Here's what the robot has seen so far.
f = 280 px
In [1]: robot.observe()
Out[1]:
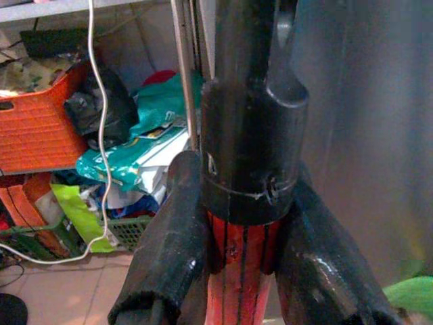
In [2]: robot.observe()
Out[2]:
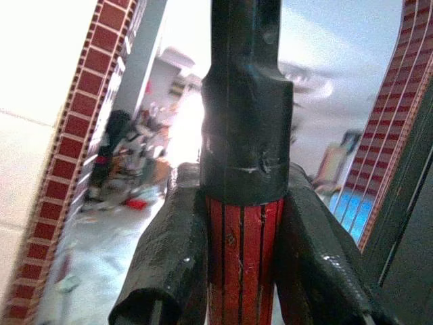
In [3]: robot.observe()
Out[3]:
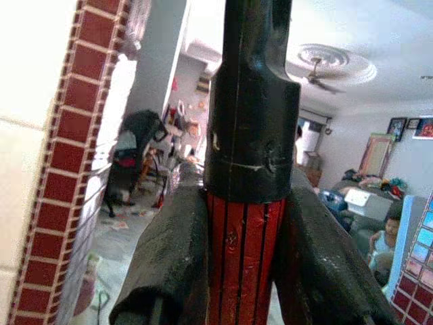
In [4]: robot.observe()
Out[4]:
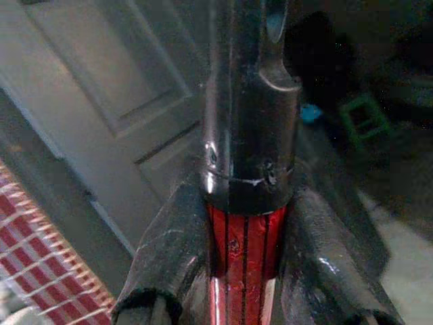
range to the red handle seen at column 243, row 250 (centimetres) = 7.0
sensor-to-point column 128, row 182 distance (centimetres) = 66.8
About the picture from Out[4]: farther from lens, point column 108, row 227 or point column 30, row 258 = point column 108, row 227
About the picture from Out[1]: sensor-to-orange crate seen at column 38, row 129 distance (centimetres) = 61.5
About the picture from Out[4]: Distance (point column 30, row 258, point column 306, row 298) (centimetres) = 63.1
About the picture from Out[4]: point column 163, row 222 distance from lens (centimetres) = 6.3
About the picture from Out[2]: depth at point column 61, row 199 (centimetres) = 60.9
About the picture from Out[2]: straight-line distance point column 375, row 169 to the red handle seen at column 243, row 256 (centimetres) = 98.3
